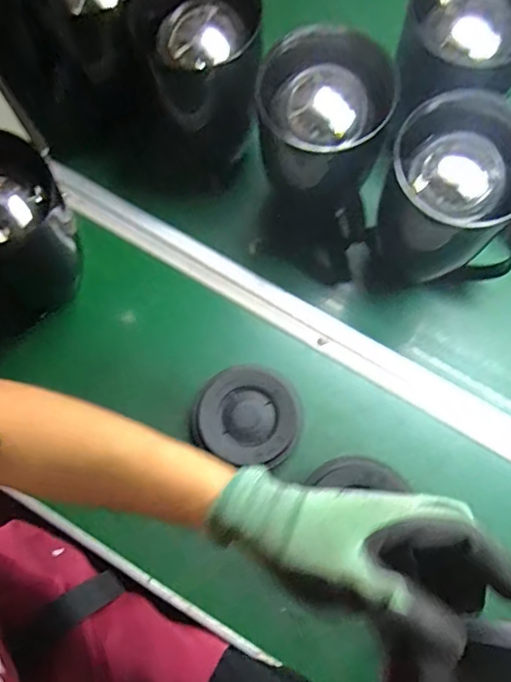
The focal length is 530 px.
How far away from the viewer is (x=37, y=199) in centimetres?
53.5

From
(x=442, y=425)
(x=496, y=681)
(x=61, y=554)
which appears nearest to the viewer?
(x=496, y=681)

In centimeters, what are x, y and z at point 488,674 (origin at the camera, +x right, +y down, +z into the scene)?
(11.9, 17.0, 24.8)

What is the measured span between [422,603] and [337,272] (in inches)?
19.07

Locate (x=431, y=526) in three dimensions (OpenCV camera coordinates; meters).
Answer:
(0.097, 0.103, 0.280)

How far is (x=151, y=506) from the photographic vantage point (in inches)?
12.85

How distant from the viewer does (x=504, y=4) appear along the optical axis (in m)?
0.572

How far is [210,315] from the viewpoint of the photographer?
27.52 inches

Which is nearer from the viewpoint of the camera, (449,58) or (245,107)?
(449,58)

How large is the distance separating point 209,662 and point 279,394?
0.953 ft

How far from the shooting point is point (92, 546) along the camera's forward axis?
1.850 ft

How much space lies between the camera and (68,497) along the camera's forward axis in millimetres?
361

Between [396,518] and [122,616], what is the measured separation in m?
0.391

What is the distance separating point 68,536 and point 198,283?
34.4 cm

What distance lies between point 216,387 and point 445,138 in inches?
13.18

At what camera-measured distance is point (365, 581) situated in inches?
9.99

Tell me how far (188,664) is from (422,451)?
0.344 m

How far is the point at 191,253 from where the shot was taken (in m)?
0.684

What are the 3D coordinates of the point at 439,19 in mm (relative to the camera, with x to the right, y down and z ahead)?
(182, -311, 583)

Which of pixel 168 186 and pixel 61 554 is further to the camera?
pixel 168 186

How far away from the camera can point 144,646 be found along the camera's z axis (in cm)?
50.4

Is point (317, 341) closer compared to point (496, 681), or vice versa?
point (496, 681)

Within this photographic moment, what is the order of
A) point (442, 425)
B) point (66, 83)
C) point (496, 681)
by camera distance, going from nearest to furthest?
point (496, 681) → point (442, 425) → point (66, 83)
